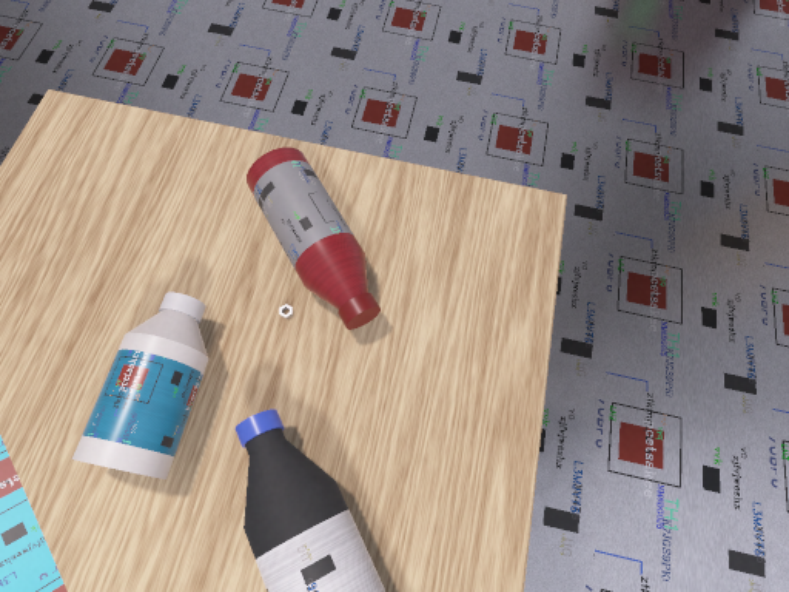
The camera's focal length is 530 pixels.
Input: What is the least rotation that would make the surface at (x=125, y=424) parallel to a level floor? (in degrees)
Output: Roughly 11°.
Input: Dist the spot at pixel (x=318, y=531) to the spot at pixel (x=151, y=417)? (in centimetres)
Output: Roughly 13.0 centimetres.
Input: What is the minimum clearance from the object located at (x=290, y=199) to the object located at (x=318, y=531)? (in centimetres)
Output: Roughly 7.8 centimetres.
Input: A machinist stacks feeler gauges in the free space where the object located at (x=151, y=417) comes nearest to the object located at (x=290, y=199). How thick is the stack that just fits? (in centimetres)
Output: Roughly 7.2 centimetres.
